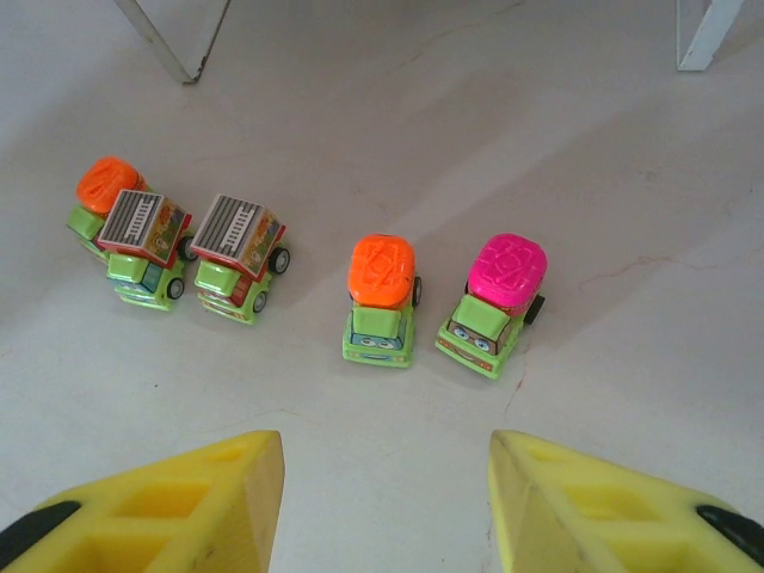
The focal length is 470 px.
lateral correction for the pink-topped truck at (494, 303) (millimeters; positive means right)	40
Euclidean distance to the orange-topped truck at (382, 297) from fingertips (millimeters)	92
the pink-topped truck at (494, 303) ahead of fingertips along the gripper's axis (millimeters)	84
